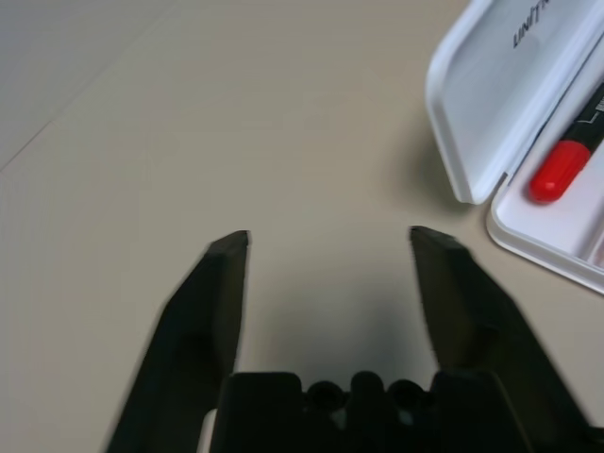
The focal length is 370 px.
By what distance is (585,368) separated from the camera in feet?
0.549

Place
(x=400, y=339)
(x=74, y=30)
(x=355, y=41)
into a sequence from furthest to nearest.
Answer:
(x=74, y=30)
(x=355, y=41)
(x=400, y=339)

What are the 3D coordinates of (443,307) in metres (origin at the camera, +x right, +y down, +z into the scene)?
(0.036, 0.021, 0.095)

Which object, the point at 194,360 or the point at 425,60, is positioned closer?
the point at 194,360

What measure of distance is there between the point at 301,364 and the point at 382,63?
0.233m

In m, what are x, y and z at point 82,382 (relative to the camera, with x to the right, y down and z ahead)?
(-0.138, 0.098, 0.232)

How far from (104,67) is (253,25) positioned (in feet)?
0.570

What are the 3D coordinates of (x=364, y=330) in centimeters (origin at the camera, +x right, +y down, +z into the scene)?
(3.4, 5.6, 20.3)

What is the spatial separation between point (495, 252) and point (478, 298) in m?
0.134

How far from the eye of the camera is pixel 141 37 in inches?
16.21

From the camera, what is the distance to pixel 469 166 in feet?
0.561

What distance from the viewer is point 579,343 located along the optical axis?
17.2 cm

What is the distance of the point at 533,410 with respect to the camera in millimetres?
65

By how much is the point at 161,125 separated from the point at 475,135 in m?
0.264

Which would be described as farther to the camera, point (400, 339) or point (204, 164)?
point (204, 164)

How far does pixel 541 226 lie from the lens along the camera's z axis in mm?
196

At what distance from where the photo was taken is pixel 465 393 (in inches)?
2.40

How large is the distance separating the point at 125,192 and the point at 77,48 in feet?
0.849

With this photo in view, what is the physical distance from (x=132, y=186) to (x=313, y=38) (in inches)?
7.98

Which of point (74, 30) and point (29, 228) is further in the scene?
point (74, 30)

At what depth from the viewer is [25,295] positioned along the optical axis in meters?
0.278

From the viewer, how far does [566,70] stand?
0.685 feet

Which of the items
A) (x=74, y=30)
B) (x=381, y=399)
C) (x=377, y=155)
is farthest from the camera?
(x=74, y=30)
